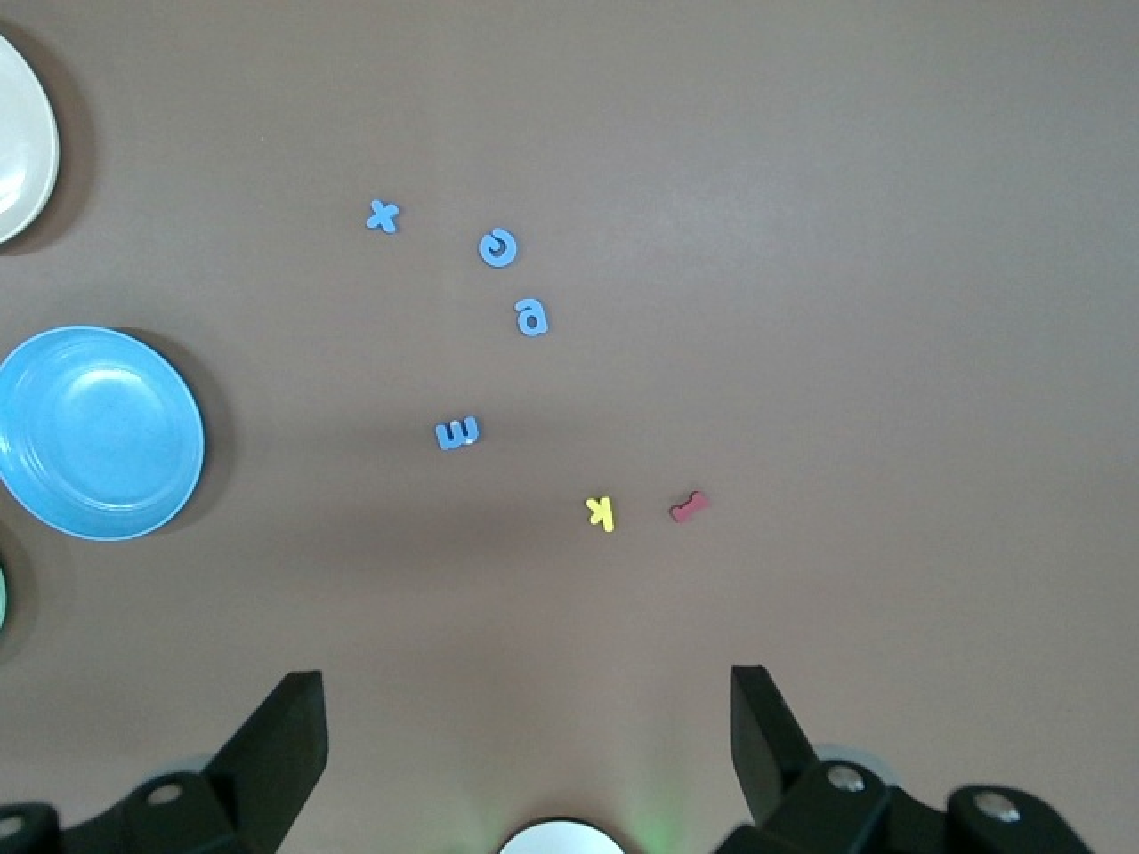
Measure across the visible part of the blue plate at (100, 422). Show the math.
Physical span ≈ 19.4 cm
Opposite edges: (102, 330), (102, 539)
Span in the image = 539 - 330 = 209 px
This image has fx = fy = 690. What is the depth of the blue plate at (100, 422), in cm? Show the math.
Distance = focal length * physical span / span in the image = 690 * 19.4 / 209 = 64.0 cm
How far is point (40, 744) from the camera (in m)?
0.707
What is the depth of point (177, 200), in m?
0.604
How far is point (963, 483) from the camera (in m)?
0.634
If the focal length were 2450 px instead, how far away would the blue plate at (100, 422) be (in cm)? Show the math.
Distance = focal length * physical span / span in the image = 2450 * 19.4 / 209 = 227.4 cm
